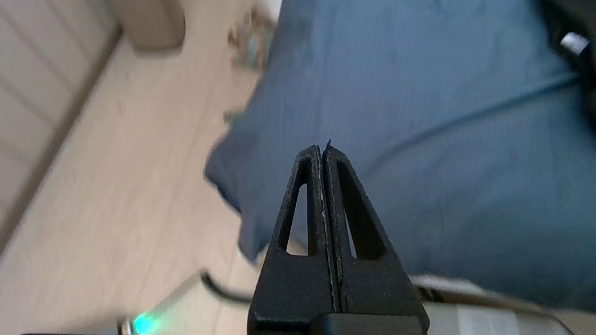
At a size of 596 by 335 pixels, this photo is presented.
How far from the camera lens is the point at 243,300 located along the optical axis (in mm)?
826

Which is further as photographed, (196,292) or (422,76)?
(196,292)

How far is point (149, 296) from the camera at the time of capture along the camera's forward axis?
0.82 meters

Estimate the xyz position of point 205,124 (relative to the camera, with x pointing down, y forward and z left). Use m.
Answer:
(-0.143, 1.062, 0.305)

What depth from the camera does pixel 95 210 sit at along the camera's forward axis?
91.1 centimetres

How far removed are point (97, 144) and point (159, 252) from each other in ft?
1.38

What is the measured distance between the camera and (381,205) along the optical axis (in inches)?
13.47

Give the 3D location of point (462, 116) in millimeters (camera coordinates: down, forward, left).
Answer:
(-52, 331, -165)

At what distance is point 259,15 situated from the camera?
3.688ft

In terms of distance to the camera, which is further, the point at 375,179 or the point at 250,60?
the point at 250,60

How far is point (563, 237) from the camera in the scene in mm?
339

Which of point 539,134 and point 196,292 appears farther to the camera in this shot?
point 196,292

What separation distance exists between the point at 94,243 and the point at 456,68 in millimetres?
939

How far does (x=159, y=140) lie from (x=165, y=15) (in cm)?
40.8

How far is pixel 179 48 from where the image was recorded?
1199 mm

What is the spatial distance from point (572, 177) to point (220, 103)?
3.201 ft

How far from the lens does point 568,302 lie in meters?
0.46

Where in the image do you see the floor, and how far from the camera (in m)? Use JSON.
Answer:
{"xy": [121, 183], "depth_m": 0.952}
